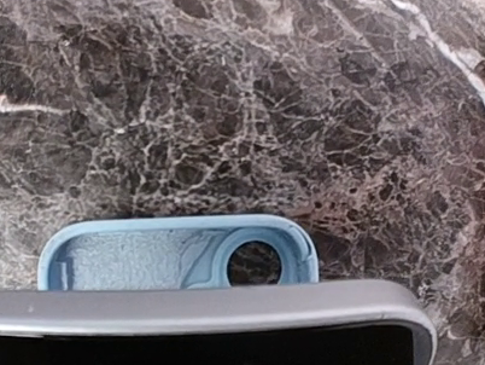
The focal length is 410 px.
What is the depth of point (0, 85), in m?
0.113
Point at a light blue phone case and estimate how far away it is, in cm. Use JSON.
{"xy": [176, 255], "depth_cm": 11.6}
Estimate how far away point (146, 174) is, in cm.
11.6
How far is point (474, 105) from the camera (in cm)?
12.2
